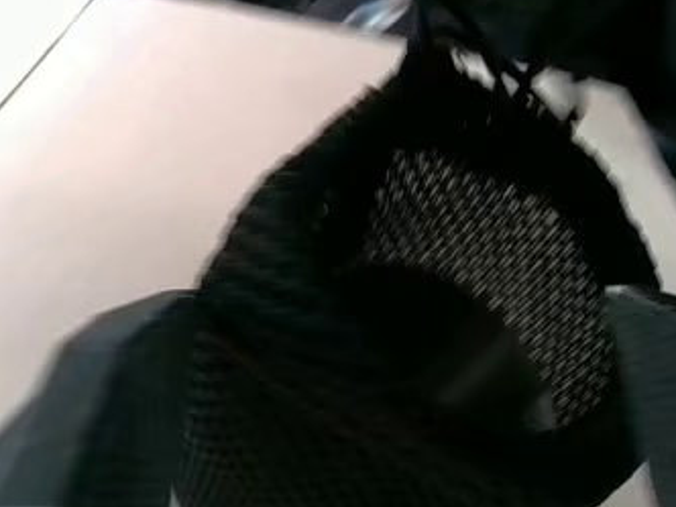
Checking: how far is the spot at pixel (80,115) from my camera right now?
About 43.3 cm.
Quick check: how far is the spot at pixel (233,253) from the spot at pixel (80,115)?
About 34.6 cm.
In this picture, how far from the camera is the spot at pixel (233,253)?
About 11.9 cm.
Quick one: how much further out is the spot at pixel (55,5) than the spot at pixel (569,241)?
About 39.0 cm.
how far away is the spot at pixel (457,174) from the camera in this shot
About 13.7 cm.
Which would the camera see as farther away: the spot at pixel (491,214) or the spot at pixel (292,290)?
The spot at pixel (491,214).
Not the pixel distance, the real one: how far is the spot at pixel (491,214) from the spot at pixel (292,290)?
About 4.4 cm.
